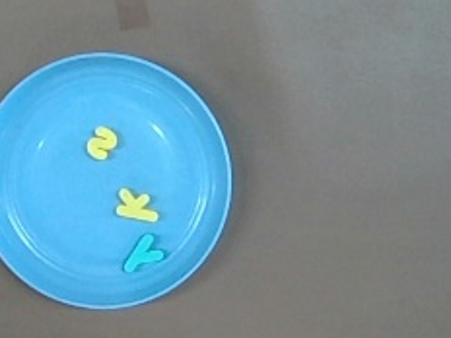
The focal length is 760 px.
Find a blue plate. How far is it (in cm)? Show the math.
Location: (55, 181)
Opposite edges: (103, 55), (103, 307)
Apparent span = 307 − 55 = 252 px
True span ≈ 19.7 cm
Depth = focal length × true span / apparent span = 760 × 19.7 / 252 = 59.4 cm
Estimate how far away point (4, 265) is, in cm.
61.0
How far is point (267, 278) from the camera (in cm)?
60.3
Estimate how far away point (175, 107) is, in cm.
58.6
